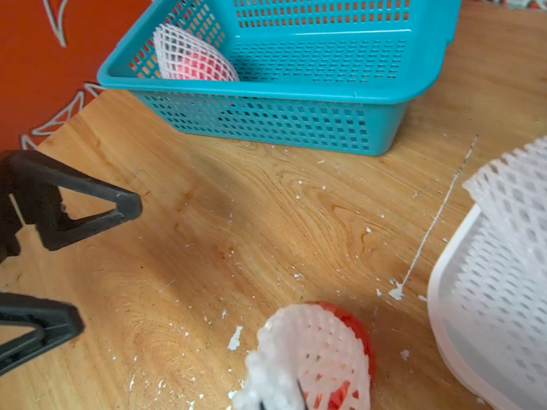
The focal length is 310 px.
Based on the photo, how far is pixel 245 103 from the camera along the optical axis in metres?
0.304

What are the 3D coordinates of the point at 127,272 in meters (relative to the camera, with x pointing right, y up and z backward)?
(-0.158, -0.068, -0.340)

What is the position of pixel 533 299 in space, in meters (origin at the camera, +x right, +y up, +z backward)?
(0.152, -0.052, -0.179)

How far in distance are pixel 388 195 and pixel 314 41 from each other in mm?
268

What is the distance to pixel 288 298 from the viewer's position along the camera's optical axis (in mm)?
274

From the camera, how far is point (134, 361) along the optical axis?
0.285 metres

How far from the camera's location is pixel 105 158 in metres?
0.458

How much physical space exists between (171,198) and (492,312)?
328 millimetres

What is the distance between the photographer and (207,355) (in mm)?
268

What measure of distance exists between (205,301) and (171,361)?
54 mm

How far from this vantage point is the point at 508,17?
0.376 m

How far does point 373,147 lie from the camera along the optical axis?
0.990ft

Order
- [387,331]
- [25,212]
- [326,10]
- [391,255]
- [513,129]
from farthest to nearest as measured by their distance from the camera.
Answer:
[326,10] > [513,129] > [391,255] > [387,331] > [25,212]

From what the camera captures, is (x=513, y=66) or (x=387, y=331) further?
(x=513, y=66)

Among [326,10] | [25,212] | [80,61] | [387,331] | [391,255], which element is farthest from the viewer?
[80,61]

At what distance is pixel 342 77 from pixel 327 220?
0.638 feet

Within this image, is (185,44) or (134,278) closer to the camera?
(134,278)

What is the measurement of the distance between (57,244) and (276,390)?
212 mm

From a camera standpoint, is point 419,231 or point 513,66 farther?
point 513,66

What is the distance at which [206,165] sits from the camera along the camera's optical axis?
393 millimetres

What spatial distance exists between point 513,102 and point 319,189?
0.209 metres

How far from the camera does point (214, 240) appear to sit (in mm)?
330

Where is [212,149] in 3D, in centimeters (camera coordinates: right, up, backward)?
(-7.7, 6.5, -40.5)
